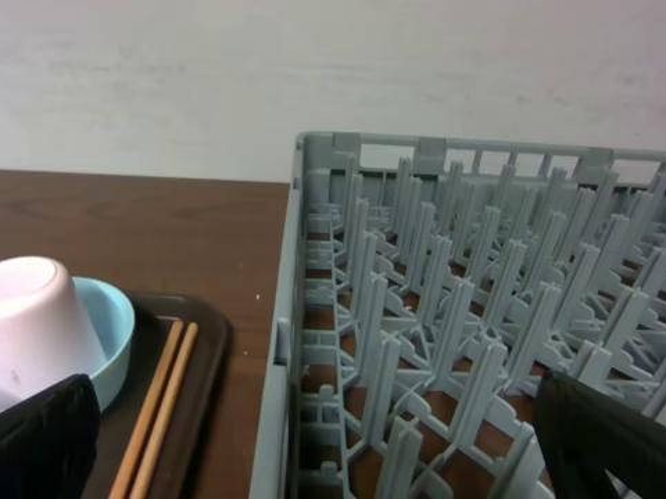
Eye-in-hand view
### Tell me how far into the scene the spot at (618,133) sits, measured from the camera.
Approx. 60.0 centimeters

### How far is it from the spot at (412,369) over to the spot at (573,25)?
Approx. 46.0 centimeters

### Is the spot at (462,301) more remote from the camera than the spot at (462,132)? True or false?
False

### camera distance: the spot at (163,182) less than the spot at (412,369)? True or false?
False

